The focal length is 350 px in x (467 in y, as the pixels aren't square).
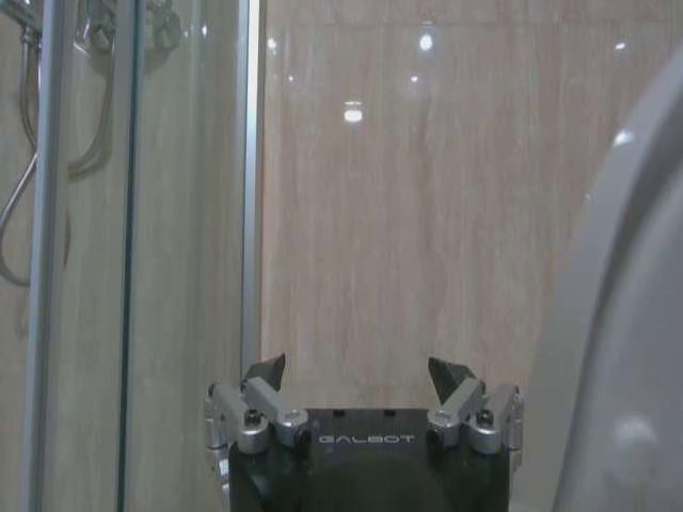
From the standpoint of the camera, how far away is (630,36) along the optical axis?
29.43 inches

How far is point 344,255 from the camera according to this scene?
29.26 inches

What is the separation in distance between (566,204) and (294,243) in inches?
22.45

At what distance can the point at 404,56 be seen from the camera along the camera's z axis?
30.76 inches

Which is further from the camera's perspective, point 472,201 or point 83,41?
point 472,201

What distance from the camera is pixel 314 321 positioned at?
2.414 feet

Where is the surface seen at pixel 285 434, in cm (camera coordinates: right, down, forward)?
(-2.2, 4.6, 12.5)

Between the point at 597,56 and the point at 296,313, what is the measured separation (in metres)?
0.782

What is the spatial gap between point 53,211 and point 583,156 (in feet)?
2.858

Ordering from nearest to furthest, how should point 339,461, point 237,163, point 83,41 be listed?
point 339,461 → point 83,41 → point 237,163

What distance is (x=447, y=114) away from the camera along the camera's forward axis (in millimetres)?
756

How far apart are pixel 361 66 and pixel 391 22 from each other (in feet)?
0.346

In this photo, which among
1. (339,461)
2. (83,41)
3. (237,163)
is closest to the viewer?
(339,461)

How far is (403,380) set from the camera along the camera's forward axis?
2.310ft

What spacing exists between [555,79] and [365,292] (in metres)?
0.545

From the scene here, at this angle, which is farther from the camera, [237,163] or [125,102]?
[237,163]

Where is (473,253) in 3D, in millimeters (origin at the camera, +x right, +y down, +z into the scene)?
(265, -17, 715)

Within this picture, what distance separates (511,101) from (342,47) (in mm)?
391

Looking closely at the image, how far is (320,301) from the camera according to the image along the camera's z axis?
0.739 metres

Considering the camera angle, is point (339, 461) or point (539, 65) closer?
point (339, 461)

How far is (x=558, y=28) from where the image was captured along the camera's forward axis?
2.498 feet

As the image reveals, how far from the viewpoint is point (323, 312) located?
73.5 centimetres

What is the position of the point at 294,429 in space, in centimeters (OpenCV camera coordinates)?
(-1.9, 4.5, 12.6)
